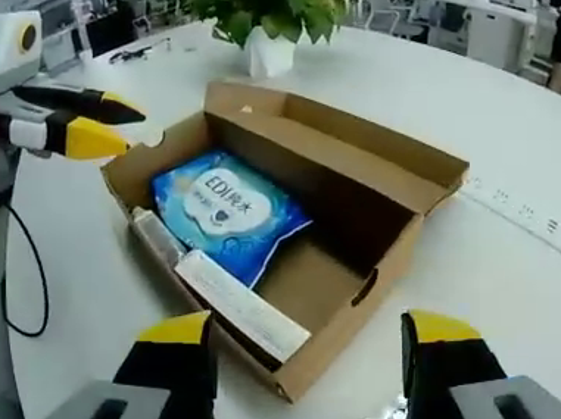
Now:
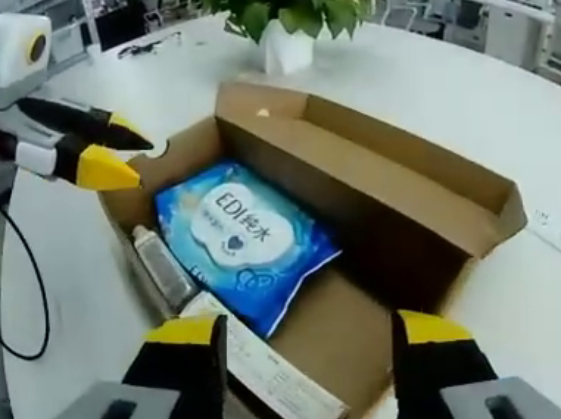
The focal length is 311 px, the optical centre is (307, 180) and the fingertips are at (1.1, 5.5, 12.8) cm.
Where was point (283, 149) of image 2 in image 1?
[264, 136]
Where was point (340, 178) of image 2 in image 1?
[312, 159]
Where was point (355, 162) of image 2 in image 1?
[327, 148]
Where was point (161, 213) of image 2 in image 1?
[157, 195]
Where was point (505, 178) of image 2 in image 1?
[459, 159]
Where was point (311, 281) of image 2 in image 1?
[286, 244]
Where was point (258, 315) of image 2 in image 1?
[241, 273]
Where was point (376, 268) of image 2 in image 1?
[341, 233]
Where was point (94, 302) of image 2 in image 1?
[96, 275]
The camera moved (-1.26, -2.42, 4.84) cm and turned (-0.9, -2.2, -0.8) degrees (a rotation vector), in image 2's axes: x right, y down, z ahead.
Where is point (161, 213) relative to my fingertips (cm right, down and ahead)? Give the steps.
Match in image 1: (157, 195)
Lens distortion: too large to triangulate
Estimated depth ≈ 28.6 cm
Right of the camera ≈ -14.6 cm
Down from the camera ≈ 3.4 cm
Offset = (right, down, depth) − fingertips = (-14.6, 3.4, 28.6) − (1.1, 5.5, 12.8) = (-15.7, -2.1, 15.8) cm
Is that point where the fingertips would close? no
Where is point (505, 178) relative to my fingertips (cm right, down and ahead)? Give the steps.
Match in image 1: (459, 159)
Lens distortion: too large to triangulate
Estimated depth ≈ 27.2 cm
Right of the camera ≈ 20.4 cm
Down from the camera ≈ -0.2 cm
Offset = (right, down, depth) − fingertips = (20.4, -0.2, 27.2) − (1.1, 5.5, 12.8) = (19.3, -5.7, 14.4) cm
Is that point where the fingertips would close? no
